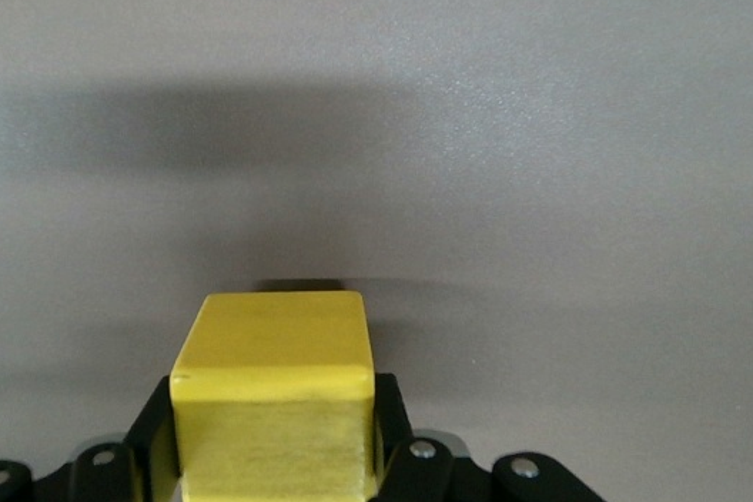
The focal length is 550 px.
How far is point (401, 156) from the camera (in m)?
0.171
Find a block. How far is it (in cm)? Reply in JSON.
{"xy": [273, 428], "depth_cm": 13.2}
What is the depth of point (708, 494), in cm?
18.3
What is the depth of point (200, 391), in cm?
13.0
